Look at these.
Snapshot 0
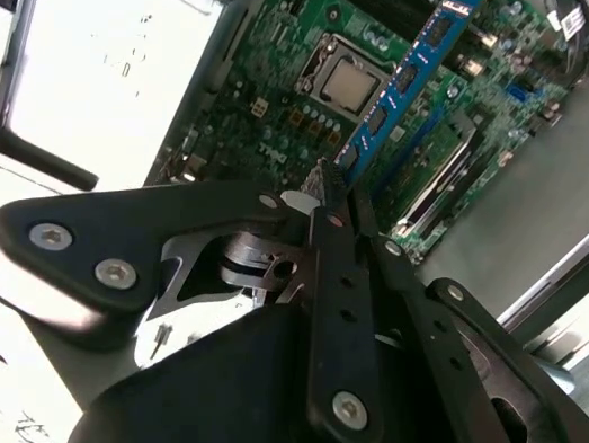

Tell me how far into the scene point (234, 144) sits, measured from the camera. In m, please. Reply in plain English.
The camera sees point (234, 144) at a depth of 0.390 m.
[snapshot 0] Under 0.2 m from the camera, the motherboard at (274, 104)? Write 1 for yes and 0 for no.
0
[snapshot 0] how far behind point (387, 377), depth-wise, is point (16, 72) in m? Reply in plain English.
The extra depth of point (16, 72) over point (387, 377) is 0.138 m.
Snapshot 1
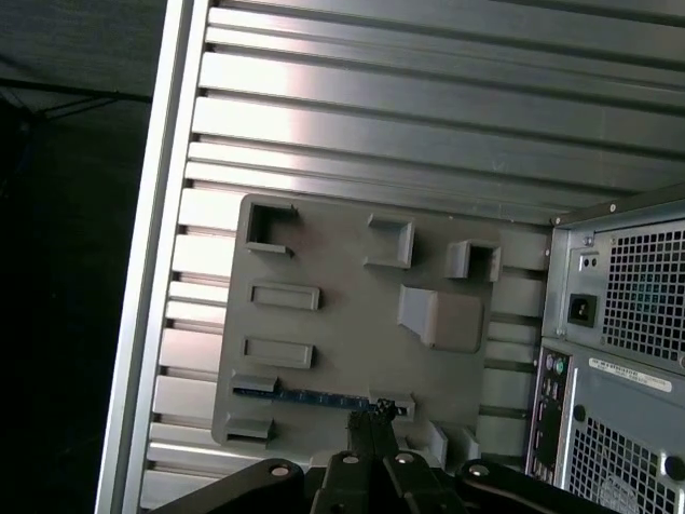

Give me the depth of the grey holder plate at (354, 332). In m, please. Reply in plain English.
The depth of the grey holder plate at (354, 332) is 0.353 m.
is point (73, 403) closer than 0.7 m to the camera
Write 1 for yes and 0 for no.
0
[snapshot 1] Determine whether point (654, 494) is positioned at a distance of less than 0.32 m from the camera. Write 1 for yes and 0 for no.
1
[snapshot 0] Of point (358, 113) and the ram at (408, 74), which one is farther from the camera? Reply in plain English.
Out of the ram at (408, 74) and point (358, 113), the one further from the camera is point (358, 113).
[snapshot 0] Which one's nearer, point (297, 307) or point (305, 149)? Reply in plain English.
Point (297, 307) and point (305, 149) differ in depth, and the closer of them is point (297, 307).
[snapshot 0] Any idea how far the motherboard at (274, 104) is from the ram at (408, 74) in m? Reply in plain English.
Measured in 3D, the distance from the motherboard at (274, 104) to the ram at (408, 74) is 0.227 m.
